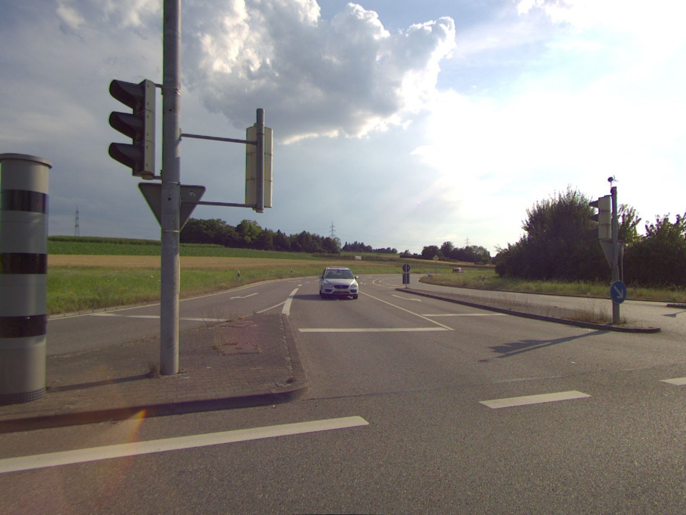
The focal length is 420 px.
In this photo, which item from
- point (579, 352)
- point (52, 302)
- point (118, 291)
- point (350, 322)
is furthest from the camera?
point (118, 291)

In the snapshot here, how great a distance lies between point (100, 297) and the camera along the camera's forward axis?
44.9ft

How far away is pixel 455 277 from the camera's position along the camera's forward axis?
3876 cm

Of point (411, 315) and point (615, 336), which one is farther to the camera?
point (411, 315)

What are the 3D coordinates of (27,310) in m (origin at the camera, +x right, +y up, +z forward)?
(-3.13, -0.51, 4.16)

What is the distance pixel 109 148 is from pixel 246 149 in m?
1.75

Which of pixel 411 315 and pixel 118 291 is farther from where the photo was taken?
pixel 118 291

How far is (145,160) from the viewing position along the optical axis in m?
5.23

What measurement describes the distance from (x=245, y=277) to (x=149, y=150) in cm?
2735

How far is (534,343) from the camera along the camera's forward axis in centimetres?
822

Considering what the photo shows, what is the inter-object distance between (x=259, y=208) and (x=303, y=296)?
536 inches

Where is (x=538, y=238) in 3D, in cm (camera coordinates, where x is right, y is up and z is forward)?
(2061, 186, 4460)

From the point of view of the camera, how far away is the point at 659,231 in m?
33.1

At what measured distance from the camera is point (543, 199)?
5132 cm

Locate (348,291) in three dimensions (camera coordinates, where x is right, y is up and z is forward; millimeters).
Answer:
(246, -1541, 20162)

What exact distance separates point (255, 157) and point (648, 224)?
126ft

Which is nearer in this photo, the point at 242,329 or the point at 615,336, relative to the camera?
the point at 242,329

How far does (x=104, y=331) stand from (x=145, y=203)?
4558 millimetres

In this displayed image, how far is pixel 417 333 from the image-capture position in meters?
9.32

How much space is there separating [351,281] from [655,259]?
83.8 ft

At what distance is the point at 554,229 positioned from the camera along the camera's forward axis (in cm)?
4360

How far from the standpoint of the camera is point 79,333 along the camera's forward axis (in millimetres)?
8561

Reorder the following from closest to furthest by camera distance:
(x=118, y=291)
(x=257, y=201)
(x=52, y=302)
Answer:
(x=257, y=201) → (x=52, y=302) → (x=118, y=291)
